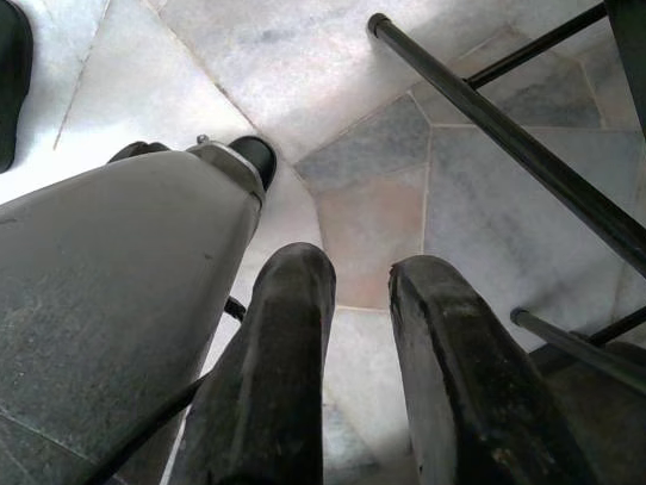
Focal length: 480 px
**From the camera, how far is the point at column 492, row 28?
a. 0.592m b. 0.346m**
a

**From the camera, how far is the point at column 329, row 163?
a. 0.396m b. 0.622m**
b

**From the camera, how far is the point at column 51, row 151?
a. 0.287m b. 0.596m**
b

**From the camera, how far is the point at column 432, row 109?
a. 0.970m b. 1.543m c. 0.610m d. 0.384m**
c

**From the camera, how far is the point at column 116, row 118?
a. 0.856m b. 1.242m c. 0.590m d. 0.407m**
c

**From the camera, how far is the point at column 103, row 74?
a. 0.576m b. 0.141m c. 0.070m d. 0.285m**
a

